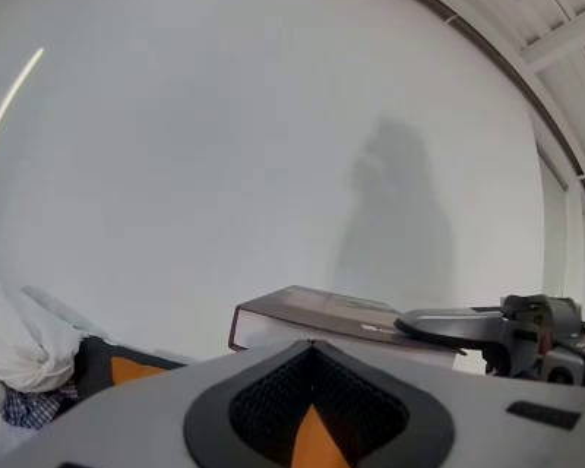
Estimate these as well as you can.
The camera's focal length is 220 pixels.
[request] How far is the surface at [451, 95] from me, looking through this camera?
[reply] 772 mm
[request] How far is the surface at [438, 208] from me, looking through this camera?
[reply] 664 mm
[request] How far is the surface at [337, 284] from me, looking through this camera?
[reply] 559 mm
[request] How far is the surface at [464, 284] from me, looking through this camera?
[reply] 662 mm
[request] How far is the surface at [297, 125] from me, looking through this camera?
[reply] 585 mm
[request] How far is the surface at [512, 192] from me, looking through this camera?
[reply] 808 mm
